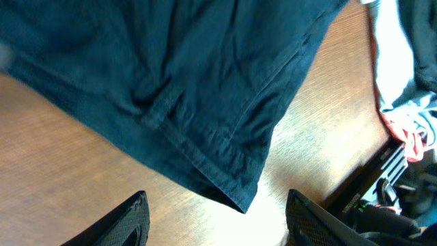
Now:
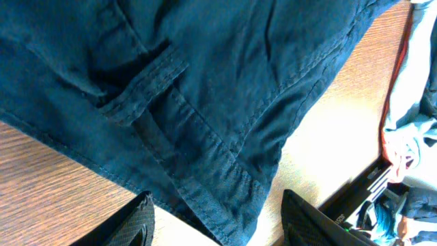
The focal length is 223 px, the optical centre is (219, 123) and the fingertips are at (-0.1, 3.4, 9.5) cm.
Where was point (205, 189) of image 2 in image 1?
[209, 159]
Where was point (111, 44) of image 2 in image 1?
[142, 85]
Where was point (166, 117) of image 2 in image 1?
[178, 119]
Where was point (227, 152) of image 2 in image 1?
[221, 137]
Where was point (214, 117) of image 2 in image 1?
[208, 116]
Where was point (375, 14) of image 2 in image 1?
[327, 22]
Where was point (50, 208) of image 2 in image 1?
[120, 191]
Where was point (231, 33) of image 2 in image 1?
[209, 64]
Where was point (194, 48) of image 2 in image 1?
[187, 77]
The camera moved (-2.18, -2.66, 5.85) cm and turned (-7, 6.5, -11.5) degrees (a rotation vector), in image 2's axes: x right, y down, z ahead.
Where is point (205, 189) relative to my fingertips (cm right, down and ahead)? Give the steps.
Match in image 1: (209, 159)
Lens distortion: small
With the camera's turn undone = (209, 159) rotated by (7, -6.5, 11.5) degrees = (180, 127)
Parallax in y = 127 - 189 = -62 px
Pixels from centre = 127 - 123 = 4 px
Depth = (focal length · move down - pixels from centre · move ahead) / parallax = (223 · (-2.66) - 4 · 5.85) / (-62) = (-593.18 - 23.4) / (-62) = -616.58 / (-62) = 9.9 cm
Right of the camera = (x - centre x) · depth / focal length = (205 - 219) · 9.9 / 223 = -0.6 cm
Down from the camera = (y - centre y) · depth / focal length = (189 - 123) · 9.9 / 223 = 2.9 cm
From the fingertips = (right, down, depth) - fingertips = (-0.6, 2.9, 9.9) - (-0.1, 3.4, 9.5) = (-0.5, -0.5, 0.4) cm
Is that point where the fingertips would close? maybe
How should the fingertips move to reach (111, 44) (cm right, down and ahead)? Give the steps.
Match in image 1: (142, 85)
Lens distortion: small, but the parallax is too slight for a reliable depth
Estimated depth ≈ 7.9 cm
Right of the camera = (x - centre x) · depth / focal length = (111 - 219) · 7.9 / 223 = -3.8 cm
Down from the camera = (y - centre y) · depth / focal length = (44 - 123) · 7.9 / 223 = -2.8 cm
From the fingertips = (right, down, depth) - fingertips = (-3.8, -2.8, 7.9) - (-0.1, 3.4, 9.5) = (-3.7, -6.2, -1.6) cm
Is that point where the fingertips would close? no
